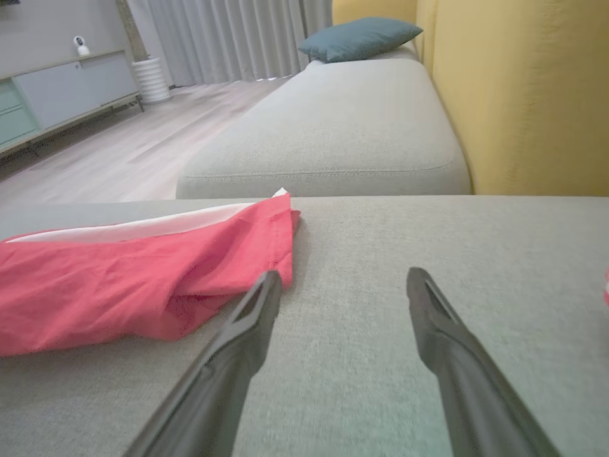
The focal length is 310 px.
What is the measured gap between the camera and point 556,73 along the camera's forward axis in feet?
1.115

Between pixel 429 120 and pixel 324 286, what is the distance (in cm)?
53.8

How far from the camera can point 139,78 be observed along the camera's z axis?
10.106 feet

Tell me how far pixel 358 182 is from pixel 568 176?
300 millimetres

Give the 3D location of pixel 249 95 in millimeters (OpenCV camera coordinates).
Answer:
(-484, -1192, 2973)

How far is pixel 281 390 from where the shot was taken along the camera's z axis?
173 mm

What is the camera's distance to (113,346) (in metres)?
0.224

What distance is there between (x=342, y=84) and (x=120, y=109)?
9.721 feet

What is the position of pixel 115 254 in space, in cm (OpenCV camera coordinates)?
(-14.1, 2.0, 24.7)

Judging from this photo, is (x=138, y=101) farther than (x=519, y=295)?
Yes

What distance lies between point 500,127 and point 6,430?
585 millimetres

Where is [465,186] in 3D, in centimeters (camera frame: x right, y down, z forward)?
(27.6, -7.2, 51.6)

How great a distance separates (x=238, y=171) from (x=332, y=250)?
372 millimetres

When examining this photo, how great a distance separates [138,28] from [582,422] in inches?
164.48

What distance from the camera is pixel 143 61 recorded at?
3067 mm

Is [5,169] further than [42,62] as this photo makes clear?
No

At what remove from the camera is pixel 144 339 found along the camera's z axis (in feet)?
0.734

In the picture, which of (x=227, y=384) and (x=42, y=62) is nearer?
(x=227, y=384)

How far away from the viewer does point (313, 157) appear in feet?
1.856

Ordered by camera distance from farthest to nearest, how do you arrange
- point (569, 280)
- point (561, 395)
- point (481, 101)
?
point (481, 101), point (569, 280), point (561, 395)

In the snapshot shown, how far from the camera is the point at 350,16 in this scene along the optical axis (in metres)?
2.410

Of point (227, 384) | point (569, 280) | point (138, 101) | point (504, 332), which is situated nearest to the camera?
point (227, 384)

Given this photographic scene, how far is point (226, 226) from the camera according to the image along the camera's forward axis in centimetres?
25.8
